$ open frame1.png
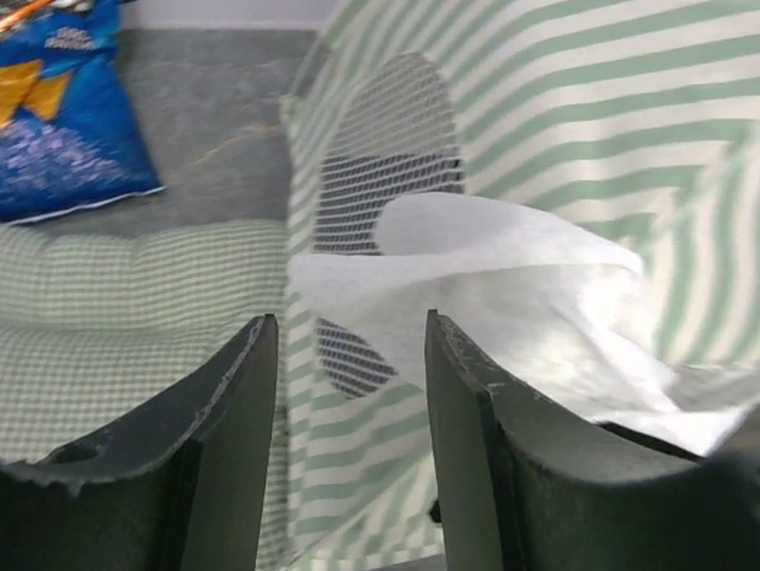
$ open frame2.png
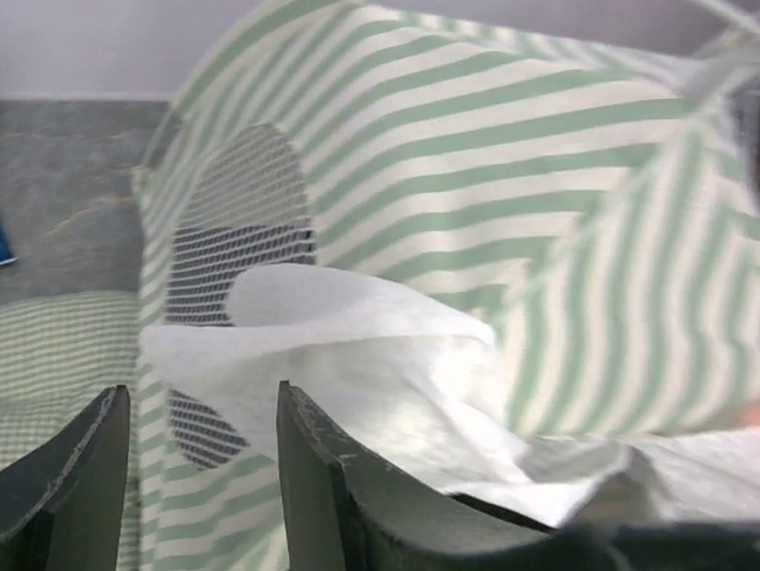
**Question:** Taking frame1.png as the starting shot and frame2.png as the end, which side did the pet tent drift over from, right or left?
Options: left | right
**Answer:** right

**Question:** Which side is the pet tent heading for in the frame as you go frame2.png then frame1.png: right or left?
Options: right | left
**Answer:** right

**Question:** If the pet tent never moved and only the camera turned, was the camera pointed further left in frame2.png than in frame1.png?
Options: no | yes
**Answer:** no

